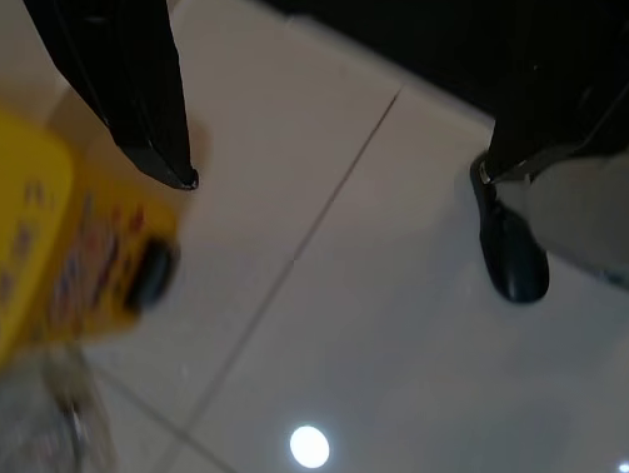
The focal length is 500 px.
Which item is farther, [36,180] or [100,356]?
[100,356]

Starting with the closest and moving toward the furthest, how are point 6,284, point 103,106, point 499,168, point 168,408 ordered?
point 103,106 < point 499,168 < point 6,284 < point 168,408

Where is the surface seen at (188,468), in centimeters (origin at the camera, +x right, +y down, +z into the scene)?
(-16.7, 30.7, 63.7)

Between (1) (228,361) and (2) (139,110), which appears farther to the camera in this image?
(1) (228,361)

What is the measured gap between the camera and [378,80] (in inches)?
26.05

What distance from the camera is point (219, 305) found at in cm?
66.3

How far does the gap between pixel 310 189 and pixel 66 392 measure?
1.380ft

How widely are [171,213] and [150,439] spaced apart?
0.303 meters

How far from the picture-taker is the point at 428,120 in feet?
2.133

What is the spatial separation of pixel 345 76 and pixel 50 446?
2.017 ft

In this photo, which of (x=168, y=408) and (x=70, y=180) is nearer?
(x=70, y=180)

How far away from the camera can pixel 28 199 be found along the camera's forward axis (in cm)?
38.5

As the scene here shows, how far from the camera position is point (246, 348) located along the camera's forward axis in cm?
65.3

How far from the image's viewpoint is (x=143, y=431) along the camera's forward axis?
0.642 meters

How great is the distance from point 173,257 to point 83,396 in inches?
8.71

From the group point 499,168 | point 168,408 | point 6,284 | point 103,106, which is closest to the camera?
point 103,106

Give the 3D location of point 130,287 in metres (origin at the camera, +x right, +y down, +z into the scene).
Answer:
(-0.225, 0.062, 0.594)

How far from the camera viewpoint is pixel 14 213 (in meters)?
0.385

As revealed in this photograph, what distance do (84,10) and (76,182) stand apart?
369mm

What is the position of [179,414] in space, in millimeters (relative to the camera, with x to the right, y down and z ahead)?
(-181, 238, 645)

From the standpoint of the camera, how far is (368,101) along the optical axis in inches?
26.03

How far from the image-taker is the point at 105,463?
63.1cm

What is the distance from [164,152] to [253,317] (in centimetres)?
58.6
